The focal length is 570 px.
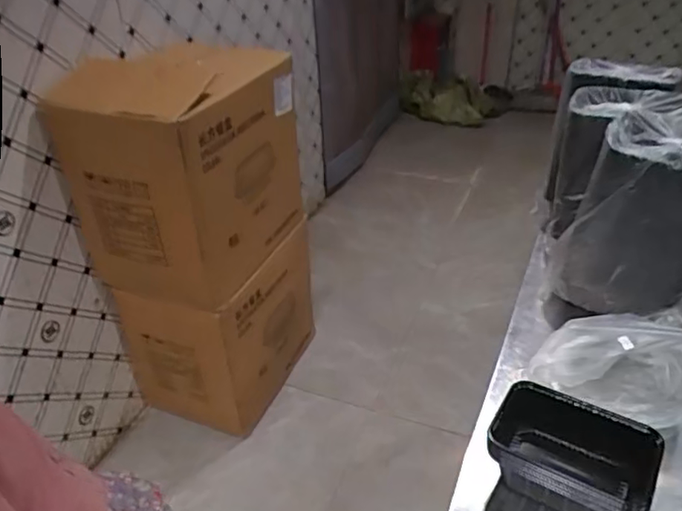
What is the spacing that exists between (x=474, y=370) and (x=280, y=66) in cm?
118.2

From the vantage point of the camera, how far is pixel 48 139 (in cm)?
129.3

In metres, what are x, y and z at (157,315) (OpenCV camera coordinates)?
(-0.493, 0.160, 1.539)

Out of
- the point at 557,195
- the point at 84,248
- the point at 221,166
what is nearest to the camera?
the point at 557,195

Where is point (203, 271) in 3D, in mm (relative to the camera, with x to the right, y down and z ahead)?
(-331, 38, 1381)

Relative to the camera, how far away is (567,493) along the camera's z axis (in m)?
0.654

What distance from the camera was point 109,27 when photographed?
136.0 cm

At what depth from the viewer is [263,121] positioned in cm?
139.3

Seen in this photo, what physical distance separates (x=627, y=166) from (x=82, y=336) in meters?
1.374

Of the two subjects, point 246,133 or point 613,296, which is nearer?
point 613,296

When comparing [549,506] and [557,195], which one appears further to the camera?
[557,195]

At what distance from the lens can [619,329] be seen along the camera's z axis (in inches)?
30.77

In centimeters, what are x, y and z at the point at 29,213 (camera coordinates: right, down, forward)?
(-71.1, -9.6, 131.0)

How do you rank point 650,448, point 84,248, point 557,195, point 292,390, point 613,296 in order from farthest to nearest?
point 292,390 → point 84,248 → point 557,195 → point 613,296 → point 650,448

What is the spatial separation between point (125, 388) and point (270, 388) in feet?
1.413

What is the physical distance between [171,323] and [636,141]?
1172 millimetres

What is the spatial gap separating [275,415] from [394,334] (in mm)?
516

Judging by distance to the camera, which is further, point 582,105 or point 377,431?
point 377,431

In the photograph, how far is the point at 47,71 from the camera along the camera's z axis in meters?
1.239

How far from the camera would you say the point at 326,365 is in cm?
199.7

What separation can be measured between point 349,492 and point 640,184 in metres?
1.197

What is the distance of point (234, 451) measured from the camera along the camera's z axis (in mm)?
1794

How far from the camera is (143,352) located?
1650 mm
